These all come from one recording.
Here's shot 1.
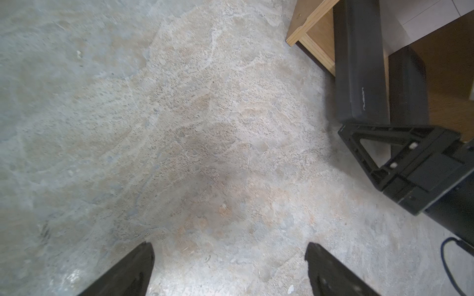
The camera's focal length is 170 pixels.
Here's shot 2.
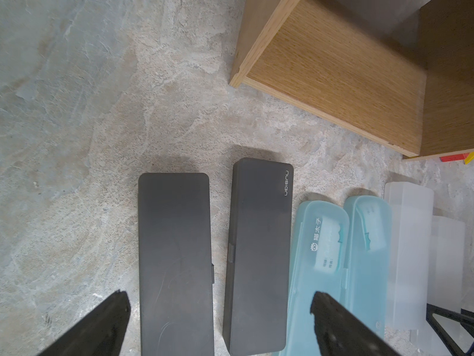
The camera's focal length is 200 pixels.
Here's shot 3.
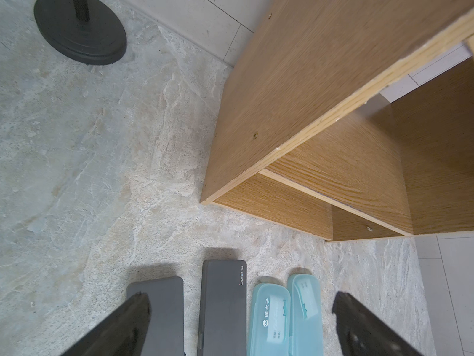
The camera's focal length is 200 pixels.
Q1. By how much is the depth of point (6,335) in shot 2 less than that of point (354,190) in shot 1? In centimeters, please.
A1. 8.8 centimeters

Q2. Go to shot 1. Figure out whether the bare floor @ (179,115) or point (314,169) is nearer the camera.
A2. the bare floor @ (179,115)

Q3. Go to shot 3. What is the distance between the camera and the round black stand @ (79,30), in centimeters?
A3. 30.8 centimeters

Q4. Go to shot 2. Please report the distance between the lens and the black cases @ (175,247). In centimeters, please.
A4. 18.3 centimeters

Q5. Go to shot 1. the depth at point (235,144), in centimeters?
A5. 16.5 centimeters

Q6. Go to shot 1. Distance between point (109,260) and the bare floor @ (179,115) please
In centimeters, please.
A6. 11.1 centimeters

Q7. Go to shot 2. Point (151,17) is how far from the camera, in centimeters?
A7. 21.3 centimeters

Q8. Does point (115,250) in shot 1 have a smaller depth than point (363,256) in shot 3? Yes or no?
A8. yes

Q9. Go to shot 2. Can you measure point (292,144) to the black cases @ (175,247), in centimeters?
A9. 18.7 centimeters

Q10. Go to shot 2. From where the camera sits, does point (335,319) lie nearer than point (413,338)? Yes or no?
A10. yes

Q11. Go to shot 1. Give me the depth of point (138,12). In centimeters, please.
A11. 14.0 centimeters

